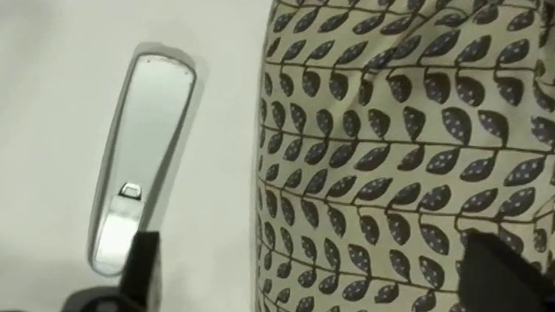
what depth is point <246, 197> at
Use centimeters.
44.2 cm
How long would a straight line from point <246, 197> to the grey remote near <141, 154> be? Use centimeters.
9.1 cm
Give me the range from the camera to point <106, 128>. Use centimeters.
39.6 cm
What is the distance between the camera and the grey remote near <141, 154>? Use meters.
0.404 m
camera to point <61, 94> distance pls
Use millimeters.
382 mm
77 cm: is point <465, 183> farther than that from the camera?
No
